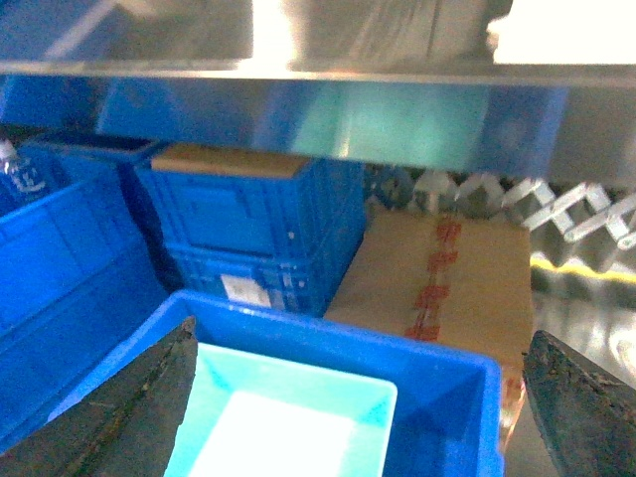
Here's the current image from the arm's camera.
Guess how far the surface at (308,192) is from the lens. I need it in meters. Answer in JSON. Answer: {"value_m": 0.654}
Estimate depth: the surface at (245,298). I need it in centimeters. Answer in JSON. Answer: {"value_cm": 80.6}
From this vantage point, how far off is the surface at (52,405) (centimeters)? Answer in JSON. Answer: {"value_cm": 69.6}
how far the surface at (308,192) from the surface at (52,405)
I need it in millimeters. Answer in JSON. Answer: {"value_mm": 583}
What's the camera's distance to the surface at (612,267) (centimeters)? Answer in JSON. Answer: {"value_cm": 94.7}
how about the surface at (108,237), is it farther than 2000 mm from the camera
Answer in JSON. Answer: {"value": false}
